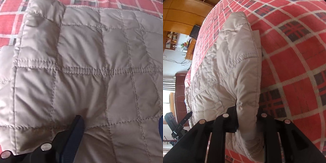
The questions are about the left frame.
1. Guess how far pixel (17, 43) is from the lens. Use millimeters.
126 millimeters
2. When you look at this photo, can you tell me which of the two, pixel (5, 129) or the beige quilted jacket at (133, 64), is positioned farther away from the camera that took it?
The beige quilted jacket at (133, 64)
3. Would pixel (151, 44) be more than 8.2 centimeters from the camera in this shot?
Yes
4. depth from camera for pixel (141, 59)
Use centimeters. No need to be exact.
14 centimeters
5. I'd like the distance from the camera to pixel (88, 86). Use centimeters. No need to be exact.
13 centimeters
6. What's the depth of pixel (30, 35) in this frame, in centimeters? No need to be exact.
13 centimeters
